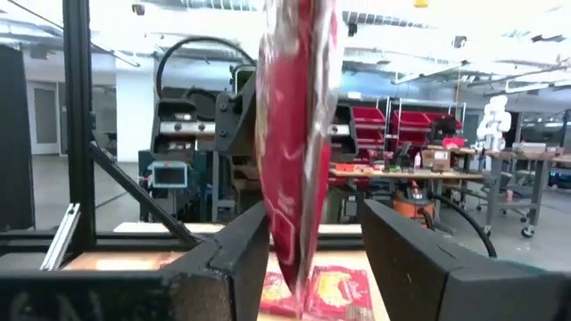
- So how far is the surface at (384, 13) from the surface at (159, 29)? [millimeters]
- Approximately 3126 millimeters
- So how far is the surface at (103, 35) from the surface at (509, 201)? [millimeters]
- Approximately 5956 millimeters
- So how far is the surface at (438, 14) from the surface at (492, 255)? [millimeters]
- Approximately 2936 millimeters
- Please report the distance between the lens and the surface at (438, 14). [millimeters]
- Approximately 3639 millimeters
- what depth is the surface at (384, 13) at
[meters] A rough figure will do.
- Approximately 3.68 meters
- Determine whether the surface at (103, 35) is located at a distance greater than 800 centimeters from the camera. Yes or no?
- No
